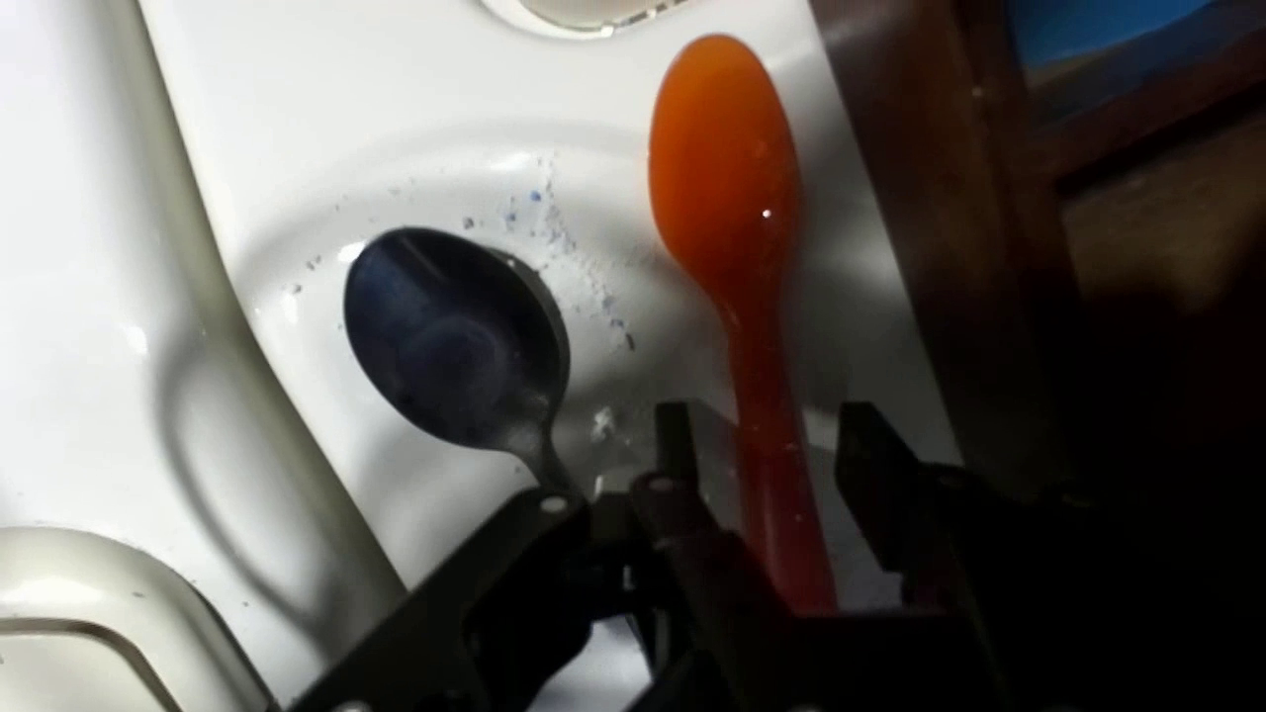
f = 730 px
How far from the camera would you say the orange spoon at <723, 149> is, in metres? 0.151 metres, roughly.
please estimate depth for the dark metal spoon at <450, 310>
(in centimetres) Its depth is about 14.3 centimetres.
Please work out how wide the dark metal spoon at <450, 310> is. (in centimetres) About 4.9 centimetres across.
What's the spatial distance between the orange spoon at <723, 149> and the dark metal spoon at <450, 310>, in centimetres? About 6.5 centimetres, straight-line.
